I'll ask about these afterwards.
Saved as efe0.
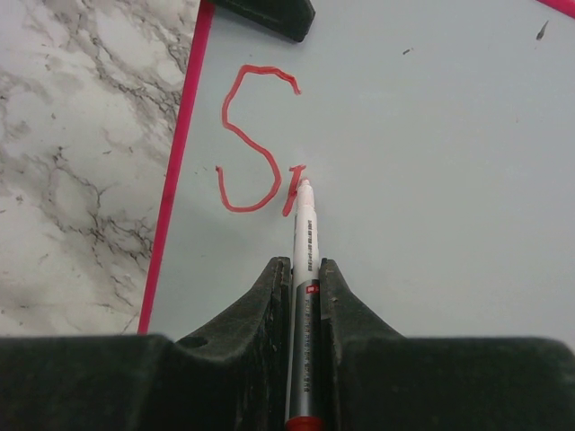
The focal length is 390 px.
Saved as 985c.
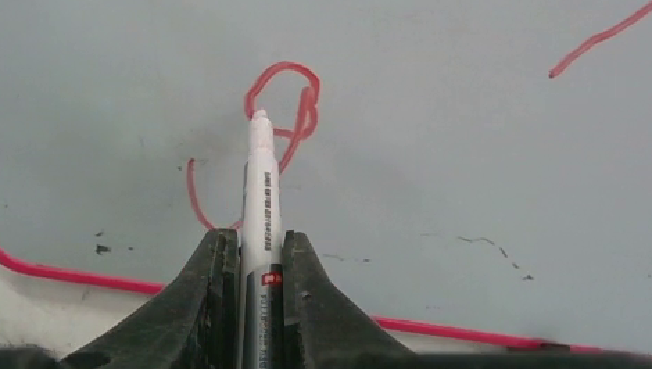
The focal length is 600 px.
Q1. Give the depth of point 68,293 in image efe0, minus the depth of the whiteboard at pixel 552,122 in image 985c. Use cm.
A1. 8.2cm

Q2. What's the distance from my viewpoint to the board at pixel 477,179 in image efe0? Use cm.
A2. around 20.3cm

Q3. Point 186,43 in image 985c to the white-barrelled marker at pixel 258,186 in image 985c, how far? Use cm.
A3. around 7.1cm

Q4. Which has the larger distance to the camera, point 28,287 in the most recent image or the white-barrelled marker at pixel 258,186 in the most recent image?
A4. point 28,287 in the most recent image

